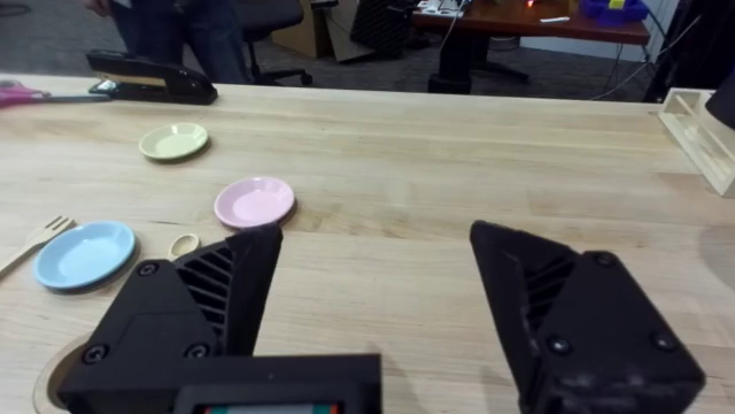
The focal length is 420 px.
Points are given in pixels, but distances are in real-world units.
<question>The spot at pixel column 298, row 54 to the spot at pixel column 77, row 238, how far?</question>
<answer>Close to 2.92m.</answer>
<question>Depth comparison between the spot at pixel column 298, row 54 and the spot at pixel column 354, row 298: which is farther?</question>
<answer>The spot at pixel column 298, row 54 is more distant.</answer>
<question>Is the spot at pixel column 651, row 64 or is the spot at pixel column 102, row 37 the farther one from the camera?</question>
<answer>The spot at pixel column 102, row 37, by depth.</answer>
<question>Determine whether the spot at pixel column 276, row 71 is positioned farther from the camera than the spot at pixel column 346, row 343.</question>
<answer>yes</answer>
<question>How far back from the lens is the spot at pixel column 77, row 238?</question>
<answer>Around 0.39m.</answer>
